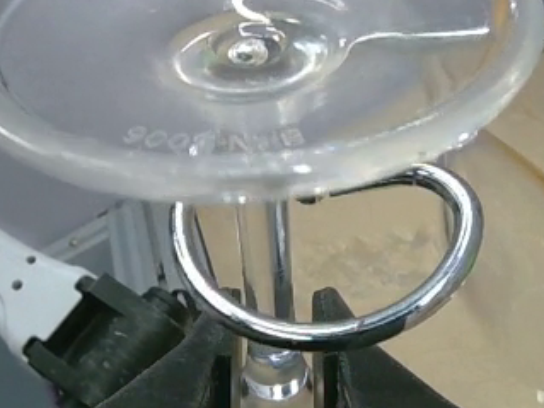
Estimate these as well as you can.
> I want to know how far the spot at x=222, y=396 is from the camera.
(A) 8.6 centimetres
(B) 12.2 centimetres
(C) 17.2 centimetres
(A)
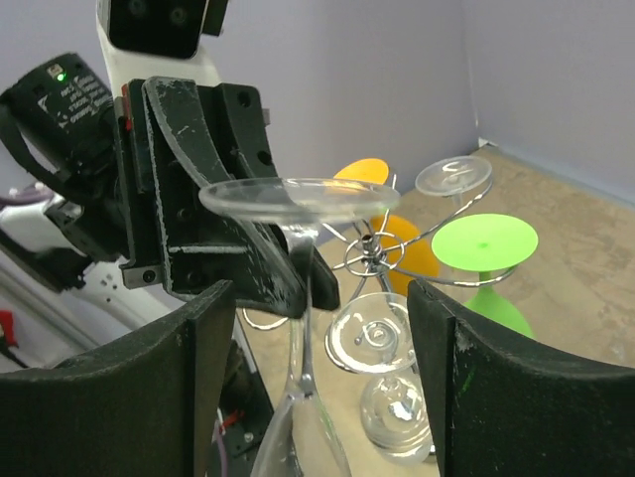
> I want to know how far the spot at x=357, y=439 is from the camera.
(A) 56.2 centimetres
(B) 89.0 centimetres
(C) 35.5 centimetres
(A)
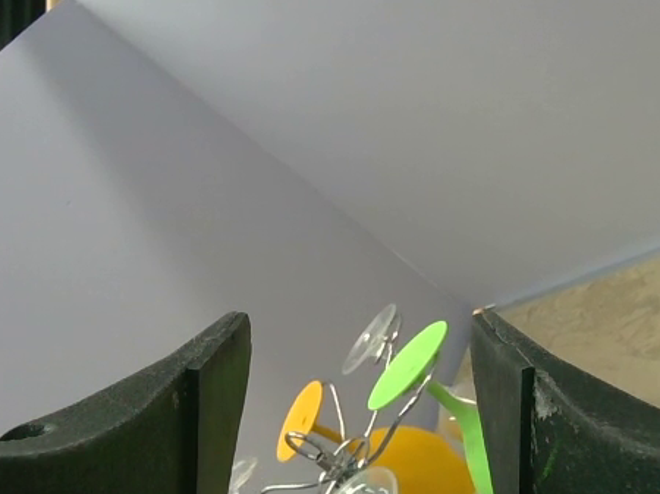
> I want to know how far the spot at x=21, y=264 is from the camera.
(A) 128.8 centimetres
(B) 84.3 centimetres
(B)
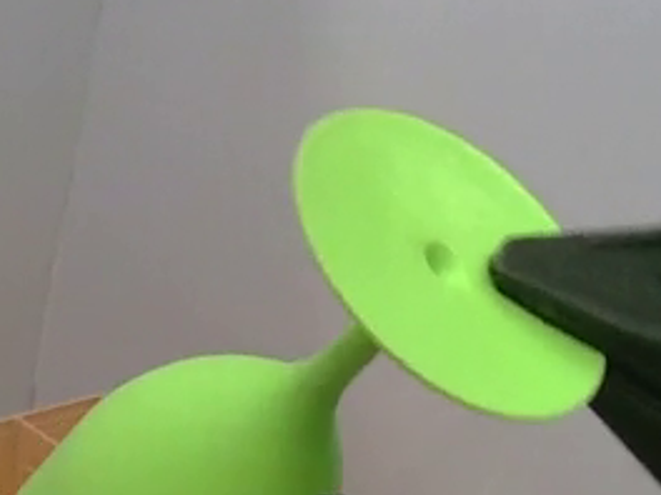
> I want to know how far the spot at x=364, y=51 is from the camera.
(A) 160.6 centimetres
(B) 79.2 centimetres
(B)
